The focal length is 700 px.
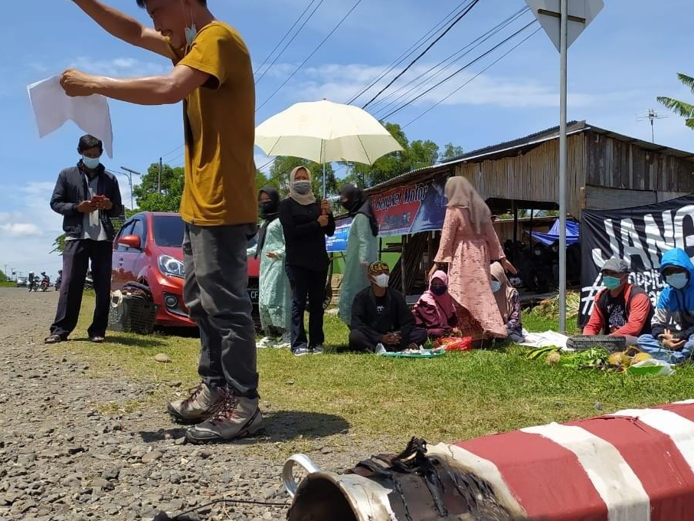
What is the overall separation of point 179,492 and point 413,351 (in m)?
4.55

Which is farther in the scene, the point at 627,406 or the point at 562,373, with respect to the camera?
the point at 562,373

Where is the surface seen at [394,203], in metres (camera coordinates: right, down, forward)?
(1.14, -1.34, 16.46)

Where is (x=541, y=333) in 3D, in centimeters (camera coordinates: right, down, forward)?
(212, 80, 746)

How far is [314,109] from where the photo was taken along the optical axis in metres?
9.69

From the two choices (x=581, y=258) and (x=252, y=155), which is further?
(x=581, y=258)

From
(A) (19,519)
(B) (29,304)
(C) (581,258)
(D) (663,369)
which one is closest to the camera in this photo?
(A) (19,519)

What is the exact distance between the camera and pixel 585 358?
223 inches

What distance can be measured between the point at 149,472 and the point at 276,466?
51 centimetres

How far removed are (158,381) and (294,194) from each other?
104 inches

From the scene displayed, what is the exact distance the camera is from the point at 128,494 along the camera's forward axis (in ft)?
8.78

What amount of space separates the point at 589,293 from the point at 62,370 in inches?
244

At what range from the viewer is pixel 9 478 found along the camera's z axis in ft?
9.50

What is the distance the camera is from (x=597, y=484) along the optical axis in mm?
1700

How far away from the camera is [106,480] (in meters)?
2.80

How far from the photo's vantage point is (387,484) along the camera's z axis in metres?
1.63

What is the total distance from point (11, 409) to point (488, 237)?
497cm

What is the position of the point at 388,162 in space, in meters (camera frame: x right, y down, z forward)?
(2.44, -5.62, 40.47)

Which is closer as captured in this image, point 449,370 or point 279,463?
point 279,463

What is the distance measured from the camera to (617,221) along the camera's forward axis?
895 cm

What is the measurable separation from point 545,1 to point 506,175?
8.76 metres

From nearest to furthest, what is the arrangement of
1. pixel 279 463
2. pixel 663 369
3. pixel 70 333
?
pixel 279 463 < pixel 663 369 < pixel 70 333

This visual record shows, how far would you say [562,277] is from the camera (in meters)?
6.47
